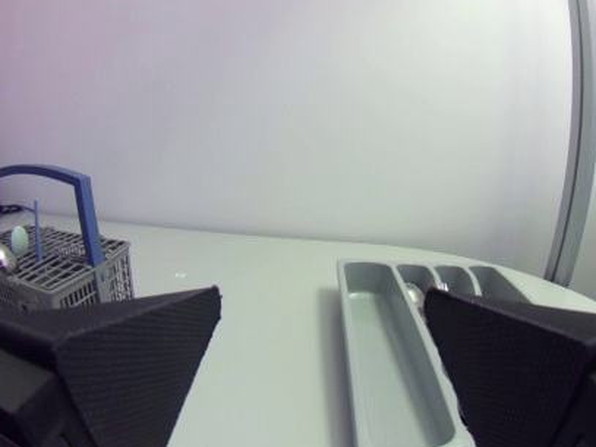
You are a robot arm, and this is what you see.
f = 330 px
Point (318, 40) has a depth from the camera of 70.2 centimeters.
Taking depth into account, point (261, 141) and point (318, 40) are 28.0 centimeters apart.
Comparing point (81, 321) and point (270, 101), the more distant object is point (270, 101).
